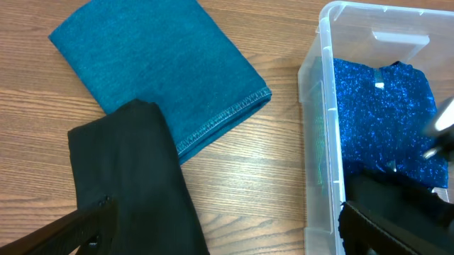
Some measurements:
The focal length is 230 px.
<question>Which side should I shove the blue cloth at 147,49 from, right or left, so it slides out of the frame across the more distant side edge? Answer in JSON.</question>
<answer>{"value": "left"}</answer>
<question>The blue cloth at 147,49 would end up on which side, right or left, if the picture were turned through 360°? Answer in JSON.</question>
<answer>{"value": "left"}</answer>
